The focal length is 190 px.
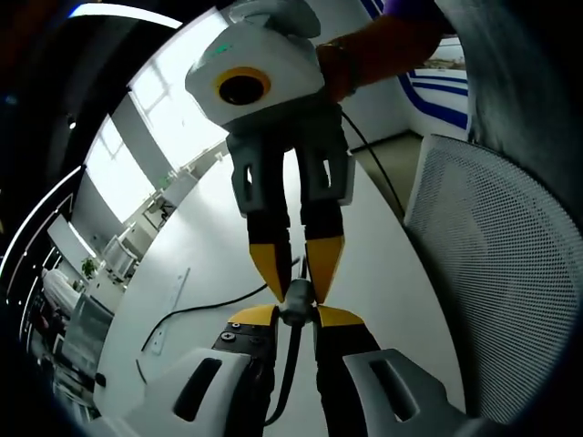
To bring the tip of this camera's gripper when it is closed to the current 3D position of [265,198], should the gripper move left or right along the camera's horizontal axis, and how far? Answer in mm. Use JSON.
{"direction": "left", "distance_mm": 24}

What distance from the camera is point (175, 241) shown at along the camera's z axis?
0.755 m

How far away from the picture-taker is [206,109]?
0.092 meters

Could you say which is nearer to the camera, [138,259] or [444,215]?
[444,215]

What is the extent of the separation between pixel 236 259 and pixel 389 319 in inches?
14.35

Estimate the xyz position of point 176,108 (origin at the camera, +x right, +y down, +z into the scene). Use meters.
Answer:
(-1.670, -1.571, 2.011)

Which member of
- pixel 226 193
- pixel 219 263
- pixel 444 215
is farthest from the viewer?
pixel 226 193

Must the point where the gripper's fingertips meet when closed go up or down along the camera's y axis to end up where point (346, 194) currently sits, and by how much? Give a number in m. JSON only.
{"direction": "up", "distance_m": 0.074}

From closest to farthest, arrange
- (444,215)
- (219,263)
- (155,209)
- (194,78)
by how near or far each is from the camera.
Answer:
(194,78)
(444,215)
(219,263)
(155,209)

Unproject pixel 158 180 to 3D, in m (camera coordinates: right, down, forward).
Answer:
(-2.351, -0.684, 2.698)

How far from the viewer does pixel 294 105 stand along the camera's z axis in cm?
10.2

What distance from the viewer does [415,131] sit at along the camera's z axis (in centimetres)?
194.5

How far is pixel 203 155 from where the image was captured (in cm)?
239.7

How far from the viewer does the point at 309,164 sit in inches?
4.64

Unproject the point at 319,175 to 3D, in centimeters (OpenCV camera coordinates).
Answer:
(1.5, -2.8, 11.7)

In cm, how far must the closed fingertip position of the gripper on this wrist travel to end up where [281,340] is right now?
18.4

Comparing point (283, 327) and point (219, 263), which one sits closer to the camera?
point (283, 327)

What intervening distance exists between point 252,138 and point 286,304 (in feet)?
0.380

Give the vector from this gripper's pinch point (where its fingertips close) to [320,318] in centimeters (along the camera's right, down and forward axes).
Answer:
(1.0, -0.5, -2.0)

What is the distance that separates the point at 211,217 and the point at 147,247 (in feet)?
10.252

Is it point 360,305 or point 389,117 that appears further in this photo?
point 389,117

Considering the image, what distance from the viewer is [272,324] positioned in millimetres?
87

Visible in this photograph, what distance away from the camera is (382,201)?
377 mm

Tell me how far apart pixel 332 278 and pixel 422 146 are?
24.9cm

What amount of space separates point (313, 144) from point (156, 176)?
11.660ft

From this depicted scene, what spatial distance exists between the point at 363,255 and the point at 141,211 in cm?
431.4

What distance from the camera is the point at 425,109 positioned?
1.442 metres
